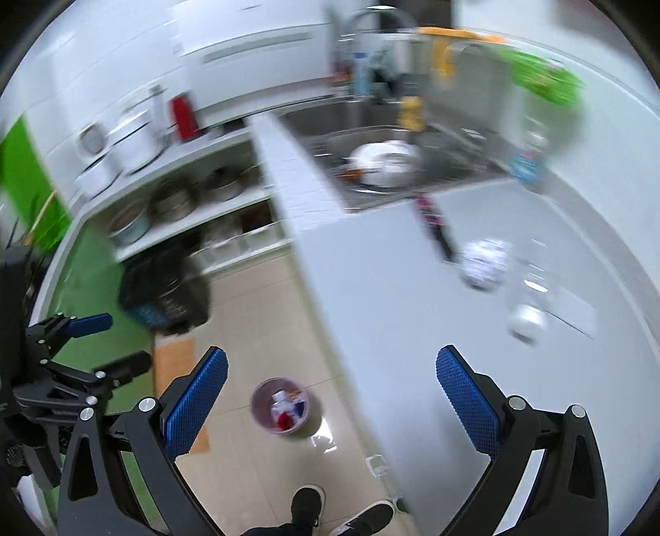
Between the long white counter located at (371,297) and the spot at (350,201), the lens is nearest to the long white counter located at (371,297).
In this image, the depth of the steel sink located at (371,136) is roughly 62.2 cm.
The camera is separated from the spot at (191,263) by 119.5 cm.
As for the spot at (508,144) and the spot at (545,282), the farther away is the spot at (508,144).
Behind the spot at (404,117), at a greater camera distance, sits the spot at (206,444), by 32.3 cm.
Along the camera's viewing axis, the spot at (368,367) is 22.7 cm out.
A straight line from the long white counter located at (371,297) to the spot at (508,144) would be 52.7 cm long.
